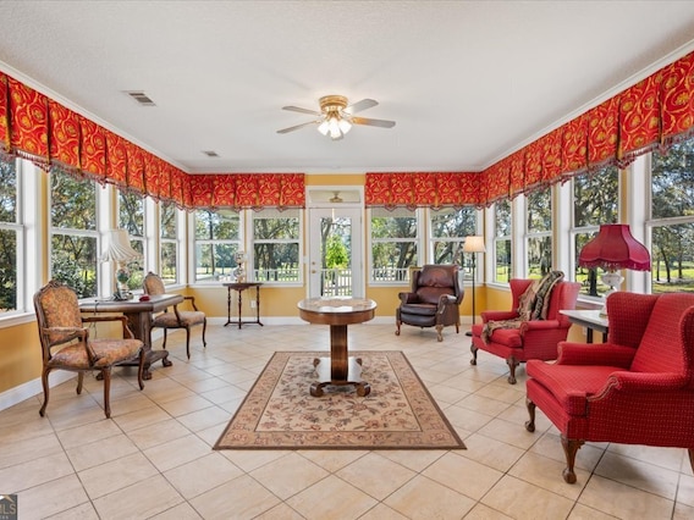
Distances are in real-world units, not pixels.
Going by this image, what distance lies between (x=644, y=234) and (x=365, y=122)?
8.57 ft

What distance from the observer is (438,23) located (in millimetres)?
2268

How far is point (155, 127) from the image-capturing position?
398cm

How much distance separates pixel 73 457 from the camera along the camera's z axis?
82.2 inches

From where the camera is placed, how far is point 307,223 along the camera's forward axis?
6.09 metres

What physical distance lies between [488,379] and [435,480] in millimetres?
1797

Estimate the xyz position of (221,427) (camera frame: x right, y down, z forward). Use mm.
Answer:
(-872, 1164, 2475)

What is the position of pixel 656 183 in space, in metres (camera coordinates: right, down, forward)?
(2.62, -0.65, 3.18)

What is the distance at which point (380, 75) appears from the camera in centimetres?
289

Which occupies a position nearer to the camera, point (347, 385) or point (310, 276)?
point (347, 385)

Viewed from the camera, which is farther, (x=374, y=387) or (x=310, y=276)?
(x=310, y=276)

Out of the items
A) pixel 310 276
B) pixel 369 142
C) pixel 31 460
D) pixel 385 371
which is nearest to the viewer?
pixel 31 460

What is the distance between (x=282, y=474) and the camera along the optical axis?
1964 millimetres

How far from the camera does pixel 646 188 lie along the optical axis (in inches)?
128

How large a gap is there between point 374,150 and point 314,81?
221 centimetres

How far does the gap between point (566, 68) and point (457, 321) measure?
11.1 feet

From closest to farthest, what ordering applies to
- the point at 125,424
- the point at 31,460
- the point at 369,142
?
the point at 31,460, the point at 125,424, the point at 369,142

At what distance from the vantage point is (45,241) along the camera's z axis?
3208 mm

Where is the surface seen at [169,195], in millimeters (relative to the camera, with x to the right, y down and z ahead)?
(-2575, -927, 5126)

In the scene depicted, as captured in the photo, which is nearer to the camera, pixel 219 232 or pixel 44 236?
pixel 44 236

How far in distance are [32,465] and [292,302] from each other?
4243 mm

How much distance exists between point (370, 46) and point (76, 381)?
392 cm

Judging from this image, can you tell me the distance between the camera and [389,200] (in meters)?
6.04
